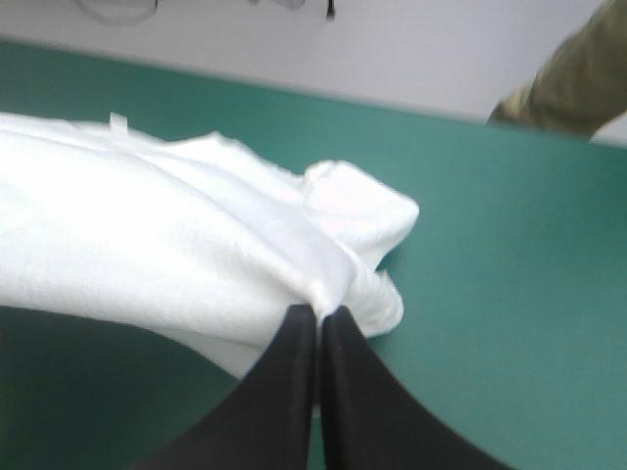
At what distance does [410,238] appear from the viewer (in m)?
0.391

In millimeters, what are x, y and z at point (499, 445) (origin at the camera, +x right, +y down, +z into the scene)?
(121, 151, 316)

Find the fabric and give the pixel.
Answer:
(167, 255)

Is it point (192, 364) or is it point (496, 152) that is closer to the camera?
point (192, 364)

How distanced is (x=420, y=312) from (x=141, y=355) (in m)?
0.205

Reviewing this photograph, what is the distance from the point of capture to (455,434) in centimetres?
6.8

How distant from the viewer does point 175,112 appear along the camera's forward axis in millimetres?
466

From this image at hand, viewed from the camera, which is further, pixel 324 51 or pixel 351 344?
pixel 324 51

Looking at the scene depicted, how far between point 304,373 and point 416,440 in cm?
2.6

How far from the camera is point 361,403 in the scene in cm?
7.7

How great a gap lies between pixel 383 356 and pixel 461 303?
7.3cm

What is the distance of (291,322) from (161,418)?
26.8 cm

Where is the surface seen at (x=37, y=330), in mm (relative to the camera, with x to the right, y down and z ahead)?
(-202, 87, 359)

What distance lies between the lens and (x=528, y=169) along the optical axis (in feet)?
1.390

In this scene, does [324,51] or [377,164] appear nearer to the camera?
[377,164]

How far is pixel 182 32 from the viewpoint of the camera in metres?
1.638

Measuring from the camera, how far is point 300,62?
1.506 meters

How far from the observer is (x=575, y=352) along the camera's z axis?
342 mm
